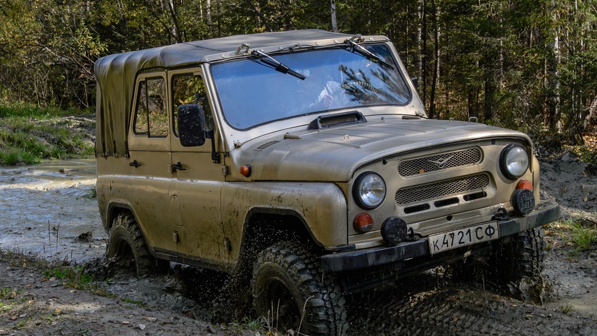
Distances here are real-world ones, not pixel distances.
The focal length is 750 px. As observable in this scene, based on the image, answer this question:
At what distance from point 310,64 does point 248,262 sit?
63.5 inches

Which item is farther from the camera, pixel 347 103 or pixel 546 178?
pixel 546 178

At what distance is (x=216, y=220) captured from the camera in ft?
18.3

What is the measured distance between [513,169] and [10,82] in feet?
77.8

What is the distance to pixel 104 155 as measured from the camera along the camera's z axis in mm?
7366

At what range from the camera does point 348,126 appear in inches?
216

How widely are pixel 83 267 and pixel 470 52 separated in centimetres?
976

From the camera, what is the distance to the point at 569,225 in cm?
815

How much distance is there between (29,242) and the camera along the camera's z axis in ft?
32.3

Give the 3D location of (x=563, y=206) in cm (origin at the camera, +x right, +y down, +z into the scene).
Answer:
(330, 48, 941)

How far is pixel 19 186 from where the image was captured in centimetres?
1446

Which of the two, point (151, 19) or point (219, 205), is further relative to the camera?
point (151, 19)

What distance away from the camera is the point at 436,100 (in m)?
18.7

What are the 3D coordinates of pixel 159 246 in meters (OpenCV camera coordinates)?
(-1.20, 0.68, 6.51)

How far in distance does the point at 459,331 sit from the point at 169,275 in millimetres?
3035

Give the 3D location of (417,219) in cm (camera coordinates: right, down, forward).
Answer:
(75, 33, 476)

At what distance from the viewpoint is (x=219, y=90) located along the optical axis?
18.3 ft

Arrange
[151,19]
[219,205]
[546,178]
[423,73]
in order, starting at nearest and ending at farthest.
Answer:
[219,205] → [546,178] → [423,73] → [151,19]

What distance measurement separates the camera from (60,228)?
10699mm

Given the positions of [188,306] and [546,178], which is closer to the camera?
[188,306]

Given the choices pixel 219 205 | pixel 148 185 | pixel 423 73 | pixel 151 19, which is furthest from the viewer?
pixel 151 19

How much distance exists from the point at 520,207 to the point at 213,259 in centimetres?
228

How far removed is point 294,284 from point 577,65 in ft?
32.8
